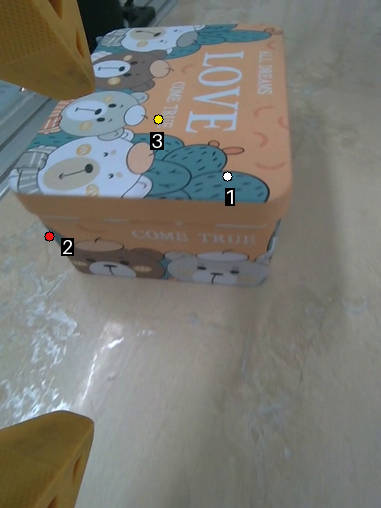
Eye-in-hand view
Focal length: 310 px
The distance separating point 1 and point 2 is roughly 145 mm.
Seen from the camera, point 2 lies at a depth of 217 mm.
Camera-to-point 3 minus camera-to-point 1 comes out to 29 mm.
